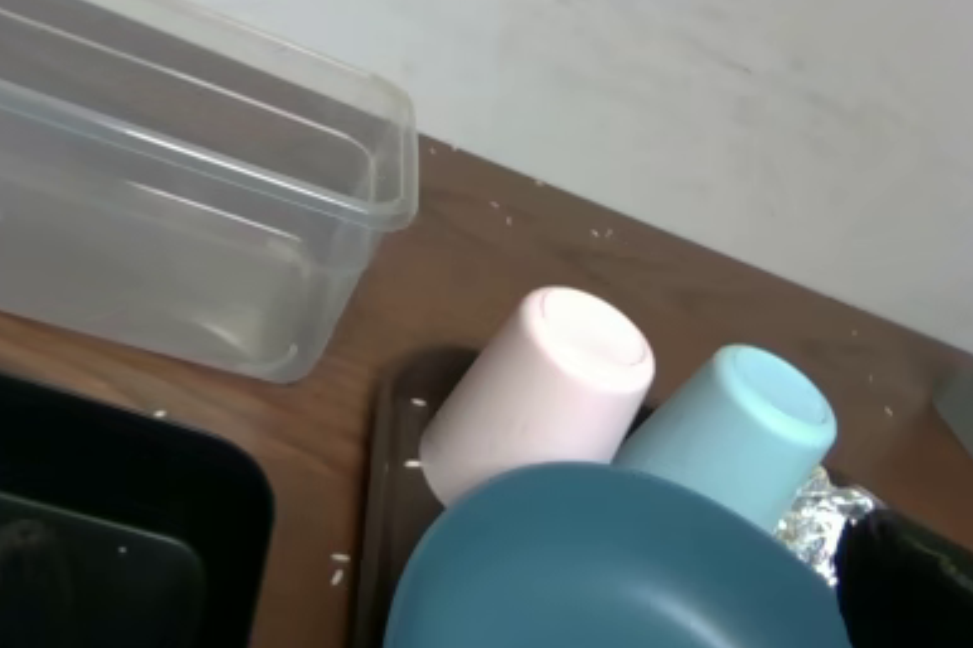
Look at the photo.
* **the blue cup at column 737, row 439 est. width (cm):** 5.7
* **Euclidean distance the brown serving tray at column 402, row 505 to the blue cup at column 737, row 439 (cm):** 13.1
